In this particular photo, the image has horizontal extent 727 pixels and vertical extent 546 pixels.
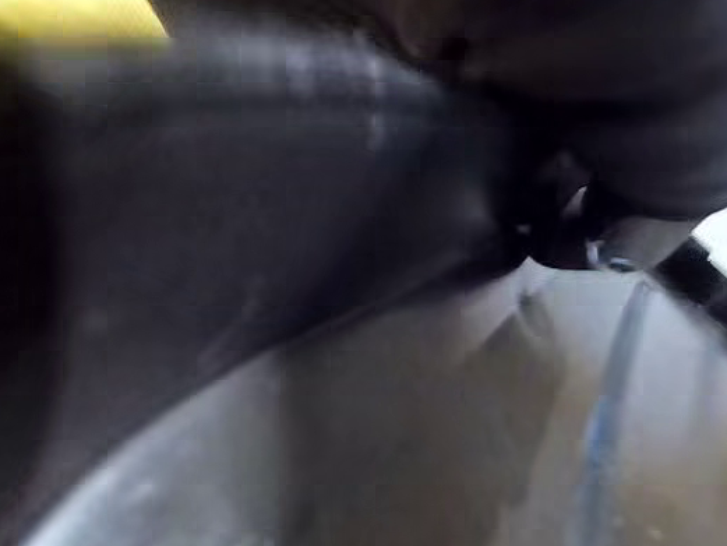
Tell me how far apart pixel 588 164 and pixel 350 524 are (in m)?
0.076

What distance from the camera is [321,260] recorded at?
3.13 inches

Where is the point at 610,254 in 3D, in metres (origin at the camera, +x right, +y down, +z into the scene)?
(0.055, -0.004, 0.095)

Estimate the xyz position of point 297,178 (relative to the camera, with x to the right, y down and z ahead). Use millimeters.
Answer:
(-10, -14, 68)

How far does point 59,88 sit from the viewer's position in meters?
0.052

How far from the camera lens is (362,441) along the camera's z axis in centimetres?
8.4

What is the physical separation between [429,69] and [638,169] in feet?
0.126

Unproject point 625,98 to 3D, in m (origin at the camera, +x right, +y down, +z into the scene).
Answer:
(0.036, -0.024, 0.060)

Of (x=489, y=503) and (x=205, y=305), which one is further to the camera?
(x=489, y=503)

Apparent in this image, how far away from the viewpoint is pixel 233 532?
0.067 metres

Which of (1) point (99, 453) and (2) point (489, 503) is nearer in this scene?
(1) point (99, 453)

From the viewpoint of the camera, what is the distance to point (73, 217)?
0.182ft

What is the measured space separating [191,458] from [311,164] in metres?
0.050

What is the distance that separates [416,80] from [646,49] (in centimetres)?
3.1

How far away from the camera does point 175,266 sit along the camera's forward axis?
65 millimetres

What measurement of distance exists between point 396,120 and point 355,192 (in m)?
0.013

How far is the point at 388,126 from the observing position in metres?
0.073

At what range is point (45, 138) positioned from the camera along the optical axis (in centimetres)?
5.2

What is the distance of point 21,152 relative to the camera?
5.2cm

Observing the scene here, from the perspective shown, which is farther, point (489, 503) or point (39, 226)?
point (489, 503)

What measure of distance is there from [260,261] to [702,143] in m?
0.070
